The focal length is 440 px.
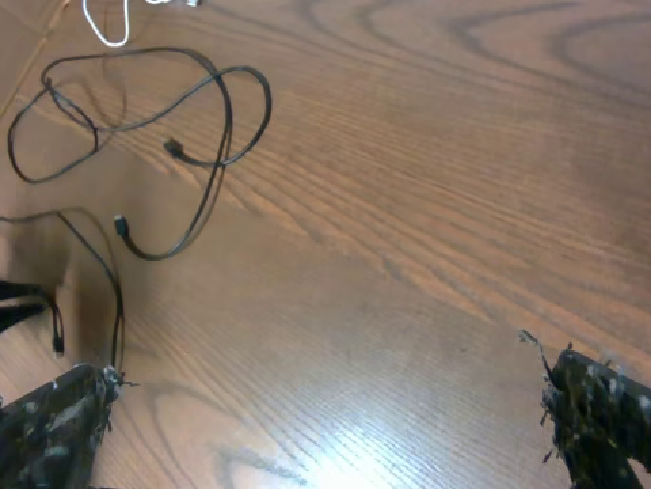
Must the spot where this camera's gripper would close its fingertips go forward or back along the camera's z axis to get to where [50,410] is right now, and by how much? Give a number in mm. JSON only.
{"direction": "back", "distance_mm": 18}

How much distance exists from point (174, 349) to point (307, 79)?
32.5 cm

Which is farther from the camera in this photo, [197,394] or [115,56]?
[115,56]

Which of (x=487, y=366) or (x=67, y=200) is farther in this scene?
(x=67, y=200)

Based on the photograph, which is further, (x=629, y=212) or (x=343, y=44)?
(x=343, y=44)

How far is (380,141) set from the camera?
0.426 metres

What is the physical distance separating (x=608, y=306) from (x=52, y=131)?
2.473 ft

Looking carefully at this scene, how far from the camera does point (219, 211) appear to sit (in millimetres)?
485

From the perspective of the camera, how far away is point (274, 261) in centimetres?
43.8

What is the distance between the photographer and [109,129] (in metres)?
0.610

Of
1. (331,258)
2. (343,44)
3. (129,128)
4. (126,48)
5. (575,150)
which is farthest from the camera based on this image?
(126,48)

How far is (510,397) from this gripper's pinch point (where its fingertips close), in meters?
0.276

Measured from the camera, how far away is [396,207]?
400 millimetres

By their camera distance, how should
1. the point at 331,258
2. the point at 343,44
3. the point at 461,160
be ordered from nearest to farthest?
the point at 461,160 < the point at 331,258 < the point at 343,44

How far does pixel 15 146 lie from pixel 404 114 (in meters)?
0.650

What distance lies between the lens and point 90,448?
89 mm

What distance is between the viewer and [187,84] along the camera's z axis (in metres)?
0.567

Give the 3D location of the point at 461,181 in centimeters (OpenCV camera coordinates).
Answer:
(11.8, -5.5, 38.2)

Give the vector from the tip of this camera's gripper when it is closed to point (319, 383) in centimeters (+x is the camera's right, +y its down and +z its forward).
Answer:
(-0.3, 8.7, 28.9)

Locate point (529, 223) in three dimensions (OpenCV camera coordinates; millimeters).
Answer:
(161, -17, 350)

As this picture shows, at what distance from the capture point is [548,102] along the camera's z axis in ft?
1.215

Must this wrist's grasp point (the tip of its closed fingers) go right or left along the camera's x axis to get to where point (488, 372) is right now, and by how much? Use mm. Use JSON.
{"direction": "right", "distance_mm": 125}

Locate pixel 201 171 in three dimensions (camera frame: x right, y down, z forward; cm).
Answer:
(-14.6, -8.5, 51.3)

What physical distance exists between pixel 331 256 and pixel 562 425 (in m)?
0.326

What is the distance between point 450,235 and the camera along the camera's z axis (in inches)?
14.69

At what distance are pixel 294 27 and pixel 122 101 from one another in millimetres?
276

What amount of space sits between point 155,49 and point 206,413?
19.67 inches
